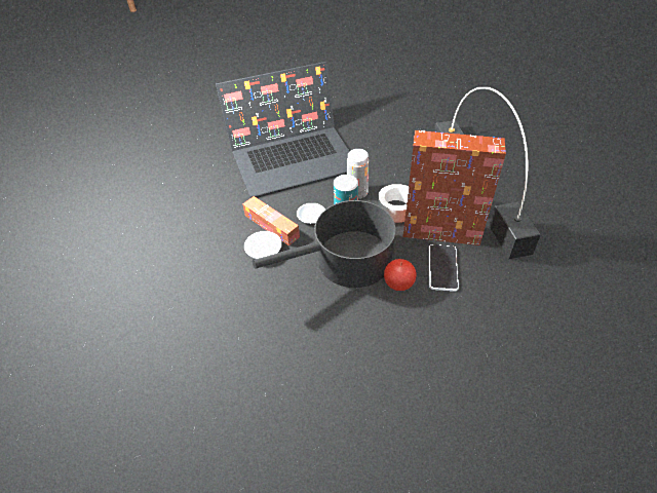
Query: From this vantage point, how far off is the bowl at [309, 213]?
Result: ~4.8 feet.
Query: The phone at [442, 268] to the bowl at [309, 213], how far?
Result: ~1.3 feet.
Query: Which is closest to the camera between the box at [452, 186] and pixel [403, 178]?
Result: The box at [452, 186].
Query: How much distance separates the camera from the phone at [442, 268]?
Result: ~4.3 feet.
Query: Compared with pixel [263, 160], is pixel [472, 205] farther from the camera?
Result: Nope.
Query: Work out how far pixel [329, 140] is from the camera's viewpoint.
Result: ~5.5 feet.
